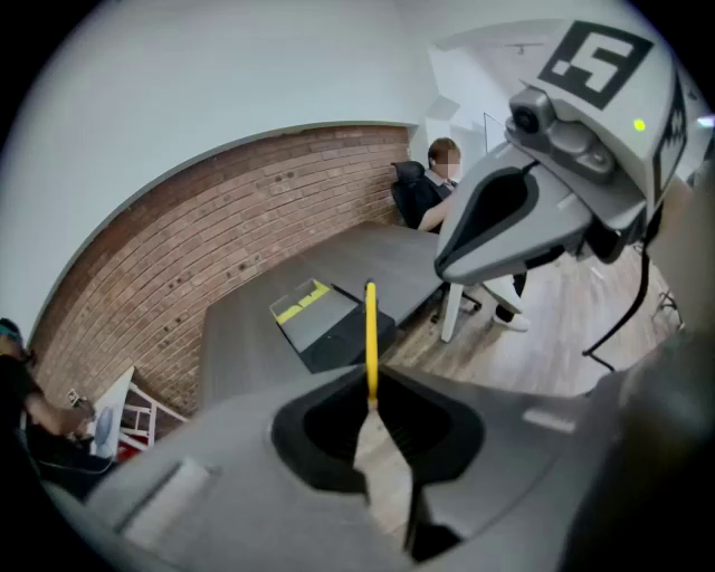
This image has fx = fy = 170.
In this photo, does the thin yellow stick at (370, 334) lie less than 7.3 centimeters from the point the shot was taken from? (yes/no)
No.
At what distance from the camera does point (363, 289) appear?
58.3 centimeters.
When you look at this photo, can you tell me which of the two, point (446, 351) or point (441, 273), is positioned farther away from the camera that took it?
Point (446, 351).
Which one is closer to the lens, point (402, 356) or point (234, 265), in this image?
Point (234, 265).
